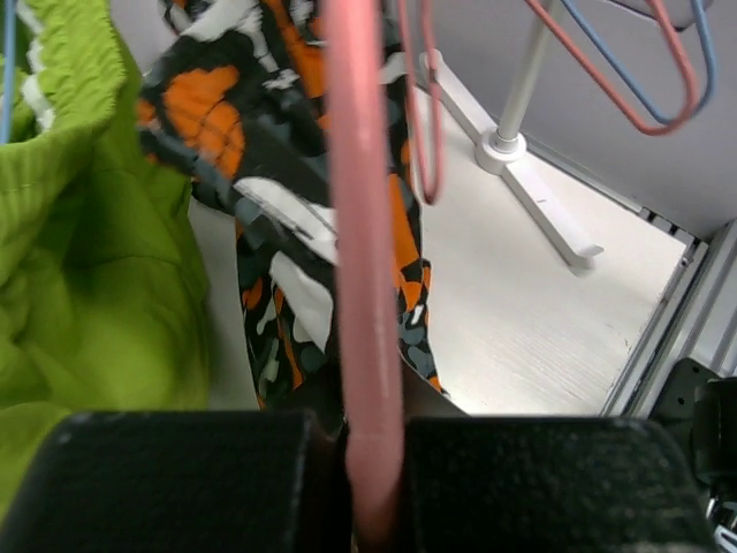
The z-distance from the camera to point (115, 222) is 322 millimeters.
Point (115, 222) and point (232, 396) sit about 192 millimeters from each other.
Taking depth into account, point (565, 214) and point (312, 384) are 487 millimeters apart.
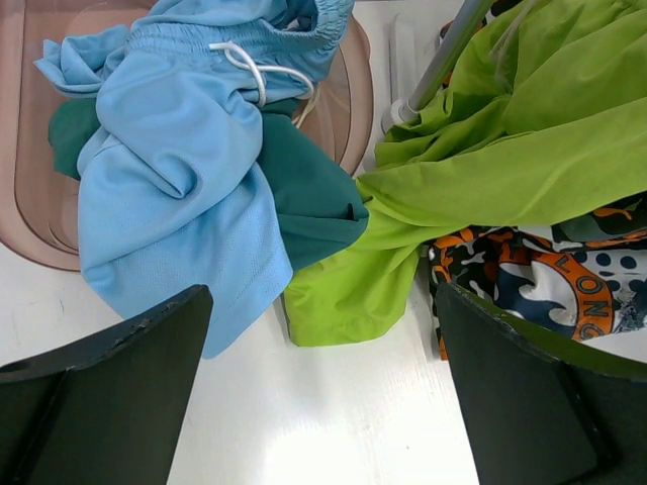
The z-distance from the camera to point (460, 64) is 423 millimeters.
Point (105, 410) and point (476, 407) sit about 94 millimeters from each other.
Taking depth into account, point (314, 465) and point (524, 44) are 418 millimeters apart.
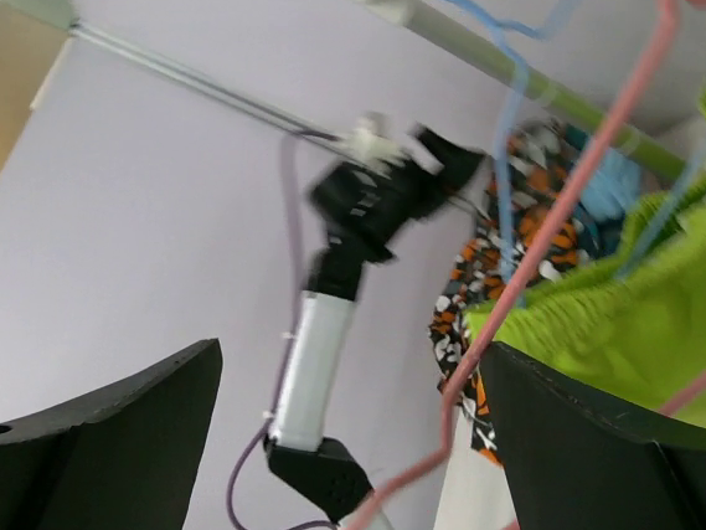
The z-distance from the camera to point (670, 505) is 60 millimeters.
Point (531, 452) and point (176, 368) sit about 81 millimeters from each other.
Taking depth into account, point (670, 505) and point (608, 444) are 13 millimeters apart.
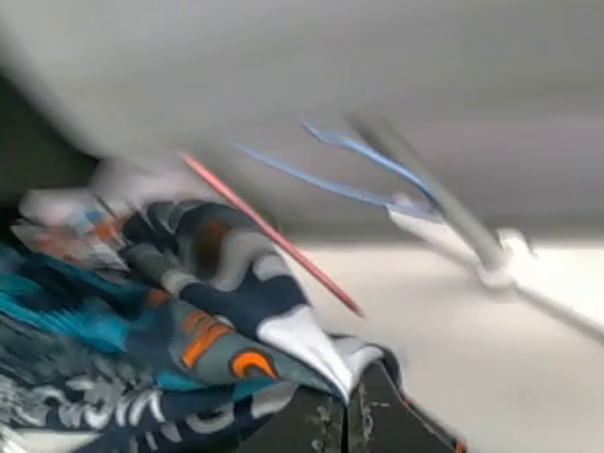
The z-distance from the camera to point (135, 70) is 112 millimeters.
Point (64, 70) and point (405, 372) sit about 589 millimeters from each other.
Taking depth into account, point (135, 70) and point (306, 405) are 58 millimeters apart.
